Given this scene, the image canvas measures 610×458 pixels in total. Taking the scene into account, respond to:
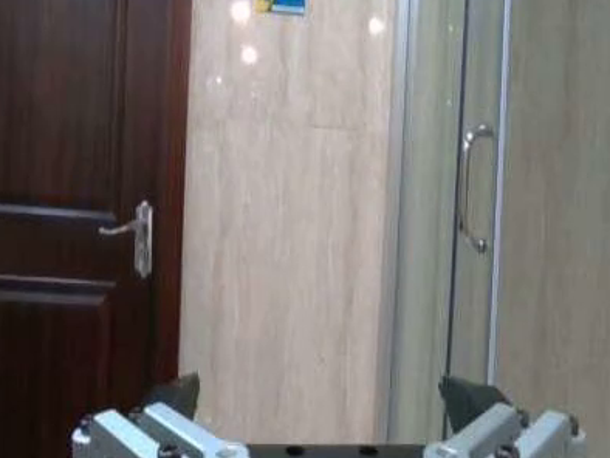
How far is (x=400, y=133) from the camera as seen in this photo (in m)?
1.27

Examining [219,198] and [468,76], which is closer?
[468,76]

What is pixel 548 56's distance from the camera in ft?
4.39

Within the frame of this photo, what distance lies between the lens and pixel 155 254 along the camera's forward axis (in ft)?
4.37

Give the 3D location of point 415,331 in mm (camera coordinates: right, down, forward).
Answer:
(281, 196, 1300)

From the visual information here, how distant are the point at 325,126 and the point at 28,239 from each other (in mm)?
806

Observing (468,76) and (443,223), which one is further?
(443,223)

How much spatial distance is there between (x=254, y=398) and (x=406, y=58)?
2.438ft

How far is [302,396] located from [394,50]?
0.70 m

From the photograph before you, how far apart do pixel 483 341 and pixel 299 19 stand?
740mm

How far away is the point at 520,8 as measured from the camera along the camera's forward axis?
1320 mm

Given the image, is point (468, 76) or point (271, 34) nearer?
point (468, 76)

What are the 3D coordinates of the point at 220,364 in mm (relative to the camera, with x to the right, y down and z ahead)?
(-212, 253, 1268)

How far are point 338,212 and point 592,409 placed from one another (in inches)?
31.04

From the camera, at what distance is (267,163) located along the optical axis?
1.26 metres

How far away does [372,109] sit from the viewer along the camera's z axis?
1.29m

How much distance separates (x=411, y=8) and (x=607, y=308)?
2.626ft

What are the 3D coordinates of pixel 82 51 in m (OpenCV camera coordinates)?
(-0.580, -0.348, 1.305)

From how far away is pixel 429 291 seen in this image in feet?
4.27

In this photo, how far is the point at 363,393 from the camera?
1.30 m

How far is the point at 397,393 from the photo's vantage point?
128.3 cm
